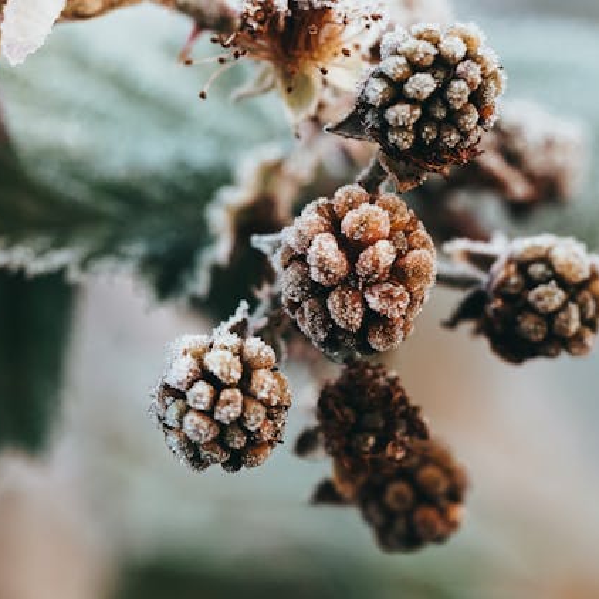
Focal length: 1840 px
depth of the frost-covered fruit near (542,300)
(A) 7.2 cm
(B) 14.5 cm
(B) 14.5 cm
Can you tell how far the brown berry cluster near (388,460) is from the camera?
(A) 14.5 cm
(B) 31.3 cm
(A) 14.5 cm
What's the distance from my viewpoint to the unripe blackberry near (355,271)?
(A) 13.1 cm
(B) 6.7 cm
(A) 13.1 cm
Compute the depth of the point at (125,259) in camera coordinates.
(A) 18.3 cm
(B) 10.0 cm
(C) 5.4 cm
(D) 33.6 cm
(A) 18.3 cm
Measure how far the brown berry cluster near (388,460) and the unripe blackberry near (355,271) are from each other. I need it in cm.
2.0 cm
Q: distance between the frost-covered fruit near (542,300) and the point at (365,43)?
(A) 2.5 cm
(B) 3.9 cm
(A) 2.5 cm
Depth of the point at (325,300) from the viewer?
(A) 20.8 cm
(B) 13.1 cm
(B) 13.1 cm
